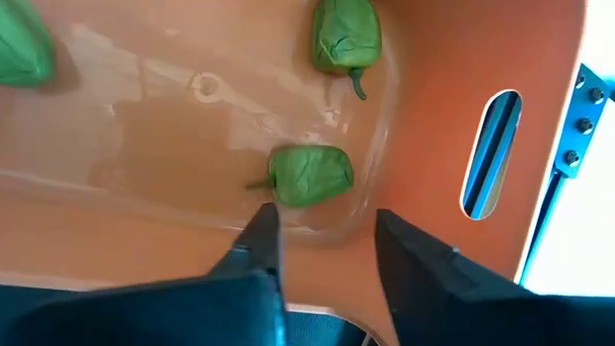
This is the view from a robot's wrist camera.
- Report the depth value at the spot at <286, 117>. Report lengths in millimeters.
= 165
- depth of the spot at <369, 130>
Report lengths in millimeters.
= 184
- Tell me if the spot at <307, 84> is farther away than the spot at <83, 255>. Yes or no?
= Yes.
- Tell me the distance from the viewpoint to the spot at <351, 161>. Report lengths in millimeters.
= 182
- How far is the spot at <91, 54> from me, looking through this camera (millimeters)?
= 137
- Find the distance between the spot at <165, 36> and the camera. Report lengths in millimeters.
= 145
